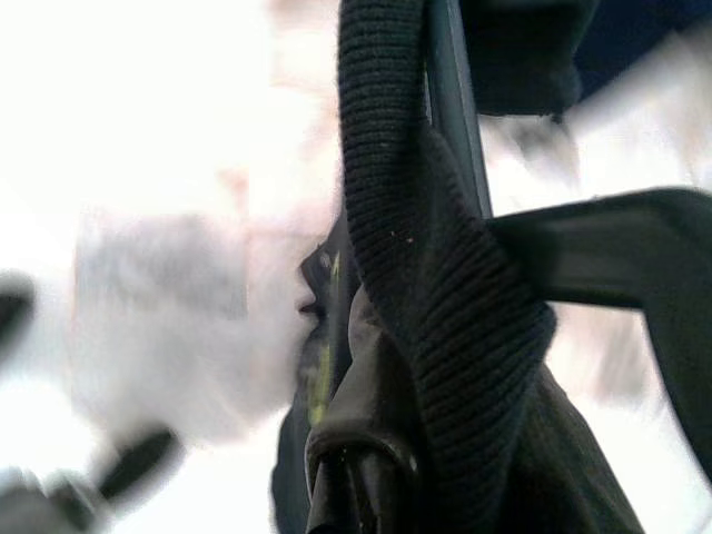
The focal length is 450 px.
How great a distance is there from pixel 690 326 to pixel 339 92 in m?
0.062

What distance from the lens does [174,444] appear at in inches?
24.69

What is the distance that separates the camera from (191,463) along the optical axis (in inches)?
24.80

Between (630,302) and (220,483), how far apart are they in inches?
27.12

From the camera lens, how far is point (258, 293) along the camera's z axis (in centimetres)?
69.9

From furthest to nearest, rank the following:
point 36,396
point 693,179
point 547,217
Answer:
point 693,179 → point 36,396 → point 547,217

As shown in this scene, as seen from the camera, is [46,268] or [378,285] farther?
[46,268]

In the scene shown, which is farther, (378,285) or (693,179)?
(693,179)

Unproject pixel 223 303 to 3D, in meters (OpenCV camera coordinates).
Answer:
(-0.202, 0.056, 0.680)

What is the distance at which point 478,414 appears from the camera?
0.056m

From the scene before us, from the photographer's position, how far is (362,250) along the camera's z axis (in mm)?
74

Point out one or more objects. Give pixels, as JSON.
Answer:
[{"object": "dark hanger", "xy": [579, 261]}, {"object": "ribbed collar", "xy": [444, 289]}]

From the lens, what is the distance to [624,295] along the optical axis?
0.202 ft

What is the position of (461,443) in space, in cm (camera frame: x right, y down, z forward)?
(1.3, 2.2, 5.6)

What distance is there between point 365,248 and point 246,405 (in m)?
0.645

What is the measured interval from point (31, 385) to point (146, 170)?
33.4 cm

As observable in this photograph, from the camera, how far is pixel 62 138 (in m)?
0.669

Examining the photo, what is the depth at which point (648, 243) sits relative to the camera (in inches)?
2.33
